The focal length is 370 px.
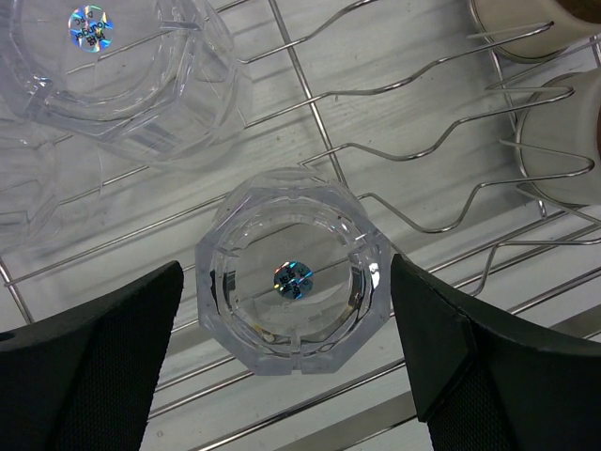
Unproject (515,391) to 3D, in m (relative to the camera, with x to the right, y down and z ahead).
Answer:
(0.038, 0.030, 0.067)

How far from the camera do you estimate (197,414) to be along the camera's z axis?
241 millimetres

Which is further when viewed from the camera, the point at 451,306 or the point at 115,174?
the point at 115,174

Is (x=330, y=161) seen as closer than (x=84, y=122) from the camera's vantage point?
No

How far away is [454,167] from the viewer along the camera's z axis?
0.772 ft

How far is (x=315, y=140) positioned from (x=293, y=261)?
0.12 meters

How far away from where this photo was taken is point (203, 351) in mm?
236

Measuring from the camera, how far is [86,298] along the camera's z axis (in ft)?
0.74

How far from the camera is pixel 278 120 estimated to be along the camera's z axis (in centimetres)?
22.2

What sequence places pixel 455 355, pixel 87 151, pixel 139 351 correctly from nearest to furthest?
1. pixel 455 355
2. pixel 139 351
3. pixel 87 151

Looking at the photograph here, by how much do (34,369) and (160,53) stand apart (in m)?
0.09

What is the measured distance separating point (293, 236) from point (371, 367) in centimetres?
16.5

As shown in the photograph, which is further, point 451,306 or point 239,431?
point 239,431

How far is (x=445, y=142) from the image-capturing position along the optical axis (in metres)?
0.23

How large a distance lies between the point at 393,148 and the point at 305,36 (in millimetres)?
86

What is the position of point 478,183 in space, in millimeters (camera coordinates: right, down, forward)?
(113, -29, 238)

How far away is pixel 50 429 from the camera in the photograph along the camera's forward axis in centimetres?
7.1

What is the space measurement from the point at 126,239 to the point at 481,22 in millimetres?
240

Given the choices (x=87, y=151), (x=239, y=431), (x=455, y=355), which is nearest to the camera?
(x=455, y=355)

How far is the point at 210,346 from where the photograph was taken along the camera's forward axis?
0.775ft

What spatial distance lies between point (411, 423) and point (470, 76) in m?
0.23

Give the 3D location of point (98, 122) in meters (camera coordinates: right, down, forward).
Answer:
(-0.065, -0.033, 0.113)

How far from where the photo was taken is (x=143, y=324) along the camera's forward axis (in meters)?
0.11
